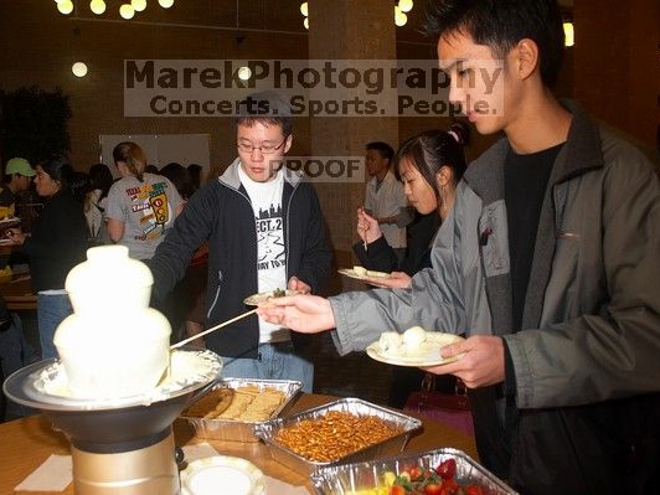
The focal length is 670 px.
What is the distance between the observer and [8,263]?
19.0 ft

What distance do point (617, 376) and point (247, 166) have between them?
5.90ft

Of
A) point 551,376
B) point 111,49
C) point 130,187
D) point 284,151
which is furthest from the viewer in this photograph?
point 111,49

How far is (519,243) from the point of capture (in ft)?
5.97

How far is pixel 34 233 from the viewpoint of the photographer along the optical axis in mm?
4488

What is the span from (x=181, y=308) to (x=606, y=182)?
376 centimetres

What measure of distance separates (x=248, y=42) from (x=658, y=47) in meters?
8.17

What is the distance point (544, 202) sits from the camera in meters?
1.71

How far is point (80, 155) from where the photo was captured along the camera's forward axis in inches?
533

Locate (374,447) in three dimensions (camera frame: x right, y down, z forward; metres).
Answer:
(0.12, 0.55, 1.85)

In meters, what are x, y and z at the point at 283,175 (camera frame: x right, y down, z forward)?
(-0.21, -0.33, 3.01)

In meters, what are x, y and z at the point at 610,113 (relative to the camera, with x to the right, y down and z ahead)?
(3.75, -1.79, 8.99)

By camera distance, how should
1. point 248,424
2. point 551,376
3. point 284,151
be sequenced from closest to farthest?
point 551,376 < point 248,424 < point 284,151

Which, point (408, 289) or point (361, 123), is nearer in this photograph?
point (408, 289)

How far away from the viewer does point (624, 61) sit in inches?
351

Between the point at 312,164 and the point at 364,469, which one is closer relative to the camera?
the point at 364,469

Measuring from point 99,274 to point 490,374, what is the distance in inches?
34.8

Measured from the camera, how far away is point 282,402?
222 cm

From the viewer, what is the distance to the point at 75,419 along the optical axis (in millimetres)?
1221

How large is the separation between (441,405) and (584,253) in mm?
1091

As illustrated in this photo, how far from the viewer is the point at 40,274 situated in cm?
446

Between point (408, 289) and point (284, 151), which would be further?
point (284, 151)

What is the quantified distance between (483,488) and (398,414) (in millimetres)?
525
